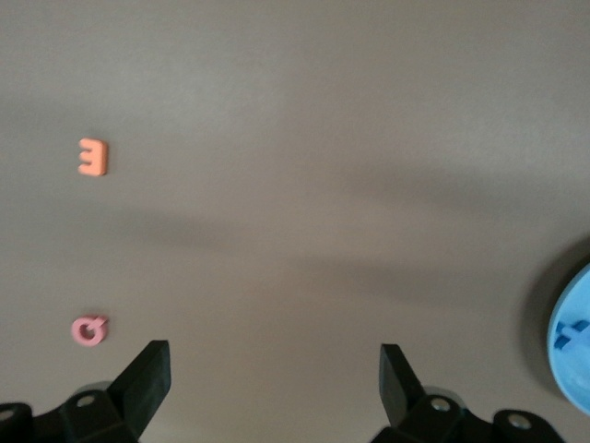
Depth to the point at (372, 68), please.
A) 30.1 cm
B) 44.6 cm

A

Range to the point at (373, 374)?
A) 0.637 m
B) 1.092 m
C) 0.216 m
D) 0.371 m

D

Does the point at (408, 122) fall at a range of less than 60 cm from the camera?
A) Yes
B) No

A

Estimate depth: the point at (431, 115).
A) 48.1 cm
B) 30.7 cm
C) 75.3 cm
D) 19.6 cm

B

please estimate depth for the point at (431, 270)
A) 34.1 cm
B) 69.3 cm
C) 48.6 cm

A

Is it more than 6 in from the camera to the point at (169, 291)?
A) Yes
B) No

A

